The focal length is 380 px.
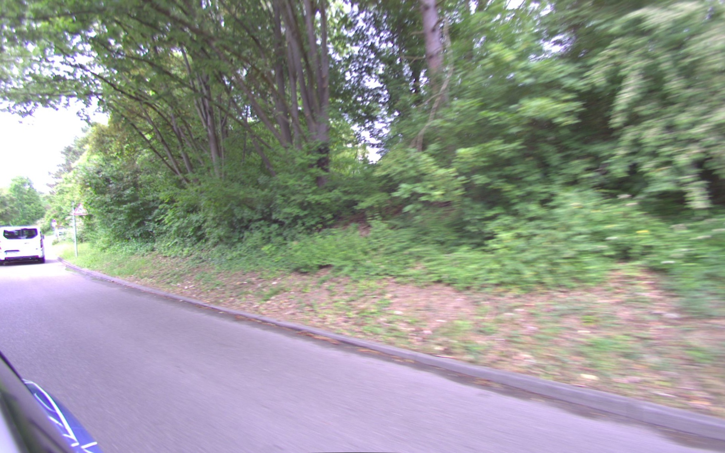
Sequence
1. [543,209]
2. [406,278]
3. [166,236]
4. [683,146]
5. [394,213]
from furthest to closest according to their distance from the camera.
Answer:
[166,236] → [394,213] → [406,278] → [543,209] → [683,146]

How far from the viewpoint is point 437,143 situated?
7.37 meters

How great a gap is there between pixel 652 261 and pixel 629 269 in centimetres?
27

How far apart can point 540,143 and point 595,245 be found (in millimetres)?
2165

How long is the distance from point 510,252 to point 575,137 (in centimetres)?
219

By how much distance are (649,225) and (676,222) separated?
38 centimetres

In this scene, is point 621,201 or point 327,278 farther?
point 327,278

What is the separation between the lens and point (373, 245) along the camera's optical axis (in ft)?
24.4

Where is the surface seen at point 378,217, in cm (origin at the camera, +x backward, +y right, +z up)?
(-902, 53, 18)

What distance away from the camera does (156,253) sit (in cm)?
1531

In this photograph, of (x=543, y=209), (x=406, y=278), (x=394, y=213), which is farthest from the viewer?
(x=394, y=213)

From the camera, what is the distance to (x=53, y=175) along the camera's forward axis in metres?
51.7

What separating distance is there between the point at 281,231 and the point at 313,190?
4.65 ft

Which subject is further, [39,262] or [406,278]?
[39,262]

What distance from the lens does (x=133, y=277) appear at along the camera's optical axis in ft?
40.7

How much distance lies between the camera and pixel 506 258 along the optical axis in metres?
5.26

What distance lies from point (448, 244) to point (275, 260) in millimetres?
4342

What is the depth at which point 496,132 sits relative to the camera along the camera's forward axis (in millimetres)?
5813

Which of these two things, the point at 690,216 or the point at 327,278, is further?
the point at 327,278

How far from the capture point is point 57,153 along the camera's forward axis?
1991 inches

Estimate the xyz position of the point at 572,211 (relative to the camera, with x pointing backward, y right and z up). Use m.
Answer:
(-5.47, 3.13, 0.20)

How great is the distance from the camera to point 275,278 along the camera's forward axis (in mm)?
7960

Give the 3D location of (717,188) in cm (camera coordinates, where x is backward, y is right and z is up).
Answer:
(-484, 464, 46)
